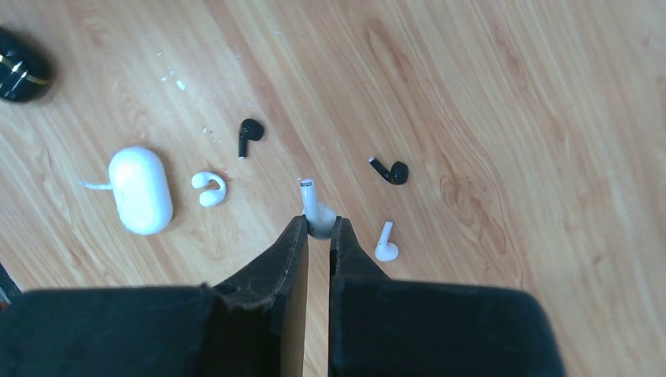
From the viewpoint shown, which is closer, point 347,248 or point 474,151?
point 347,248

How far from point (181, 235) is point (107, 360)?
10.52 inches

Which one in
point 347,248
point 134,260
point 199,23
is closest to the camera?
point 347,248

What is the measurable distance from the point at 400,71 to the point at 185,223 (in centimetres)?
20.8

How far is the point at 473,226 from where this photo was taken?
0.892ft

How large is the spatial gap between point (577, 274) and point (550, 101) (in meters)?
0.14

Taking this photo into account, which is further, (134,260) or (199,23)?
(134,260)

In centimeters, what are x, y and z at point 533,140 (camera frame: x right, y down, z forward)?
(15.9, -3.5, 26.0)

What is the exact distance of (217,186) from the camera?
10.55 inches

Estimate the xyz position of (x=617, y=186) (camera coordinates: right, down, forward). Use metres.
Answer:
(0.229, 0.000, 0.265)

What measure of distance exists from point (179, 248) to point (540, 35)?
1.071ft

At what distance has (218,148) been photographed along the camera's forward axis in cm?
26.4

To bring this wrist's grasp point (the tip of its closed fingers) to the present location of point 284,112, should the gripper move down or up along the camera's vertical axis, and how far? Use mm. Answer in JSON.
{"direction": "up", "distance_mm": 75}

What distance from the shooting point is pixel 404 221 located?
272mm

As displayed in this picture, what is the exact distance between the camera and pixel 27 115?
26.2 centimetres

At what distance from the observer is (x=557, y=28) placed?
247 millimetres

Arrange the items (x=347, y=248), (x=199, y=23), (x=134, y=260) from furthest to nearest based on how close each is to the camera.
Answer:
(x=134, y=260), (x=199, y=23), (x=347, y=248)

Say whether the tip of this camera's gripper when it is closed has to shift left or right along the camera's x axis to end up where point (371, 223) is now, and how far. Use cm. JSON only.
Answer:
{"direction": "right", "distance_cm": 4.0}

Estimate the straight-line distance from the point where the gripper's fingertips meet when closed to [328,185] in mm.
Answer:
120

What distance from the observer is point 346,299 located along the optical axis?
0.03 m

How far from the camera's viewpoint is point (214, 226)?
0.28 meters

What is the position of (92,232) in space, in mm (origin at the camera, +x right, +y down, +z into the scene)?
(-196, 38, 276)

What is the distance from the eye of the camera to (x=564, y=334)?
286 millimetres

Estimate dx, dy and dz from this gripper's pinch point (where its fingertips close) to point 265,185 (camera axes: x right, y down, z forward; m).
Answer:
(-0.045, -0.019, 0.119)

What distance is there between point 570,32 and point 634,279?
207mm

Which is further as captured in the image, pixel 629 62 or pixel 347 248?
pixel 629 62

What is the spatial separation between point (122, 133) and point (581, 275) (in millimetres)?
391
